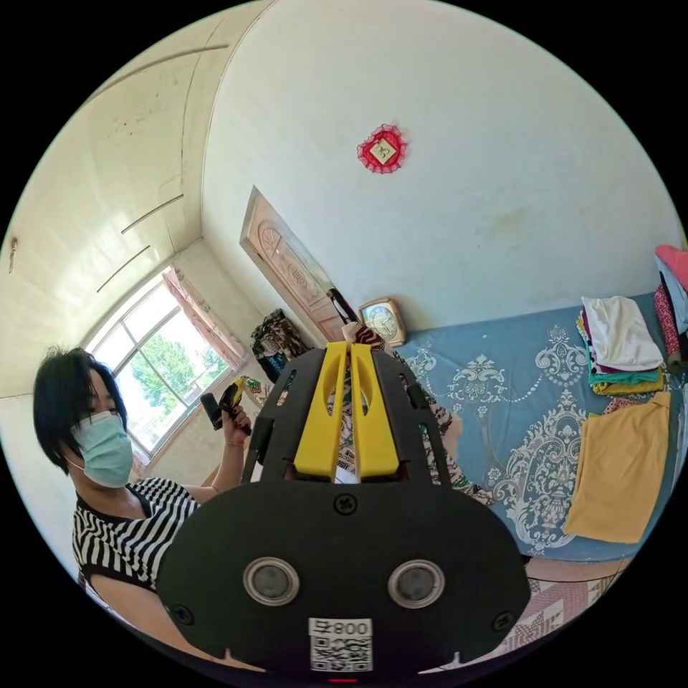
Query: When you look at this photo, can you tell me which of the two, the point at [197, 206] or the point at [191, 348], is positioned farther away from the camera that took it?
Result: point at [191, 348]
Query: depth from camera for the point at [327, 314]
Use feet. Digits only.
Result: 8.2
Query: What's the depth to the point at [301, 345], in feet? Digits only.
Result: 9.9
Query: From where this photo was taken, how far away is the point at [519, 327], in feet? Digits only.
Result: 2.9
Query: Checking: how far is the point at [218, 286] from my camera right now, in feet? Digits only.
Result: 10.5
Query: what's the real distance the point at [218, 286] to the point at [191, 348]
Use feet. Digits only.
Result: 4.2
